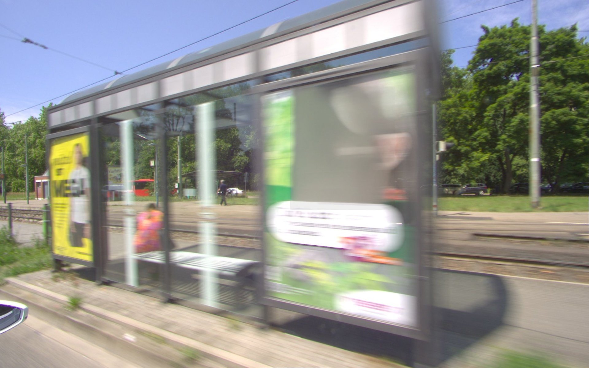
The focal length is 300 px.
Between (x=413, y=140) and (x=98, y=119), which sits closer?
(x=413, y=140)

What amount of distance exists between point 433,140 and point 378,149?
0.49 m

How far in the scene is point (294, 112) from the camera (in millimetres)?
2498

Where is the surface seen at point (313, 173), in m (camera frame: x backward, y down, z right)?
(-2.41, -0.13, 0.15)

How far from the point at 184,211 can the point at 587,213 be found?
65.7 feet

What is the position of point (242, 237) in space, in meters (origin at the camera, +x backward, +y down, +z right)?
(-9.06, 1.39, -1.58)

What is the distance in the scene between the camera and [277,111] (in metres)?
2.56

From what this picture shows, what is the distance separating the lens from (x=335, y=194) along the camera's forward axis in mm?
2317

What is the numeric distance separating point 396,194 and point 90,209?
4.03m

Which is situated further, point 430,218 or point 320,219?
point 320,219

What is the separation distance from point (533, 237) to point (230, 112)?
329 inches

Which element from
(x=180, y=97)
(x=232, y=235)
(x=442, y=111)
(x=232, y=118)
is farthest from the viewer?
(x=232, y=235)

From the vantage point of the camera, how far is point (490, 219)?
1170cm

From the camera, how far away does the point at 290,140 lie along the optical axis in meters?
2.52

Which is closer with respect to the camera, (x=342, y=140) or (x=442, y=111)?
(x=342, y=140)

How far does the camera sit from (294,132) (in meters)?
2.49

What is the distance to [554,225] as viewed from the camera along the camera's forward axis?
9.98m

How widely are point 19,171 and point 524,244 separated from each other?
95652mm

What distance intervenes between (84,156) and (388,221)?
4057 mm

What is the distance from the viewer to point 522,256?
20.4 feet

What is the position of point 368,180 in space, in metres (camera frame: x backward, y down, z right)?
(-2.21, -0.07, 0.54)

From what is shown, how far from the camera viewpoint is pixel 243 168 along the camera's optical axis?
204ft

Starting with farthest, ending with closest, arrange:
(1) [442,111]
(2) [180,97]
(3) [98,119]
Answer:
1. (3) [98,119]
2. (2) [180,97]
3. (1) [442,111]
